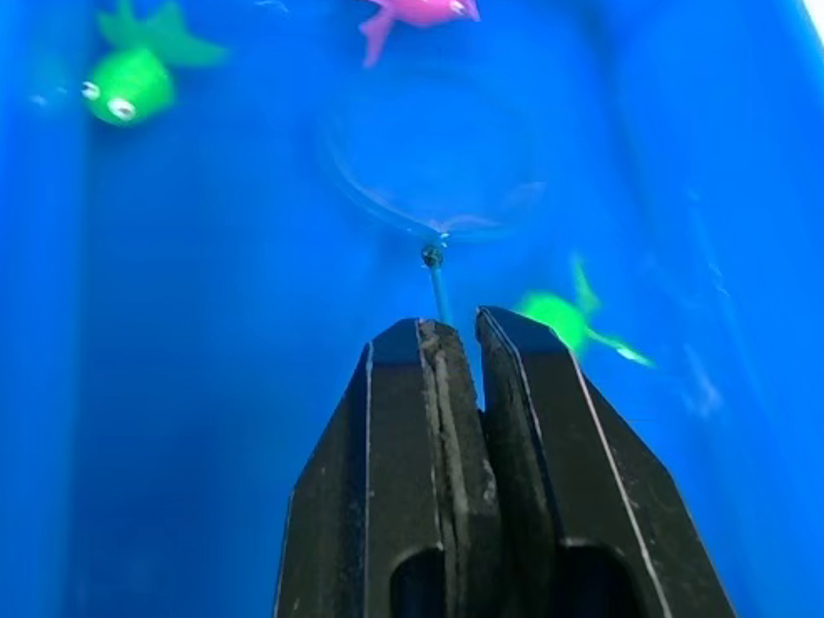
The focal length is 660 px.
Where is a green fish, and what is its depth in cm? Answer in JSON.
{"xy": [126, 89], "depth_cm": 14.4}
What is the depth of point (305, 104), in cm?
17.3
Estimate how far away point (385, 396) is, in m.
0.070
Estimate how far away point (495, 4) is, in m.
0.207
